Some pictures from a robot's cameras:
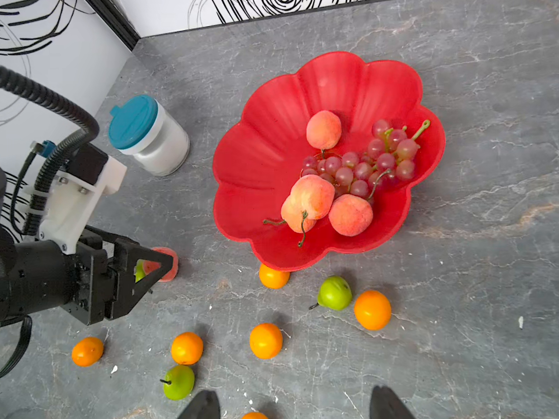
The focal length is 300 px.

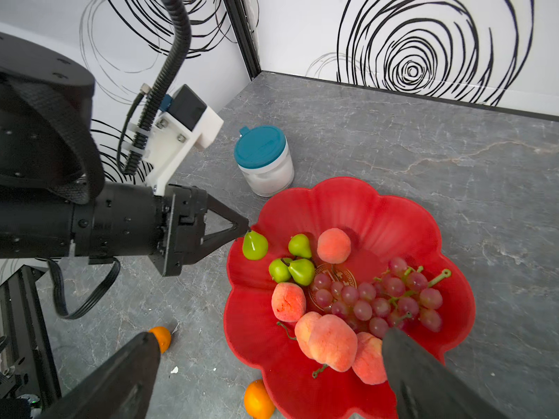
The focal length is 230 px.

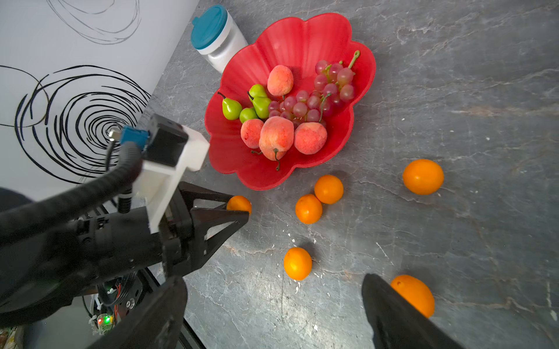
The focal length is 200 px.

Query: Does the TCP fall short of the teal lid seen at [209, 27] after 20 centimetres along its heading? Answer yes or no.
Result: yes
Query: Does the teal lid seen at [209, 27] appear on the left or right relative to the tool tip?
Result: left
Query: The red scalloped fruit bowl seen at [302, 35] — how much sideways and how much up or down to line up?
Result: right by 4.9 centimetres / up by 12.8 centimetres
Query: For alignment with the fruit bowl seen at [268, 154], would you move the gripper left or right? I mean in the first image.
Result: left
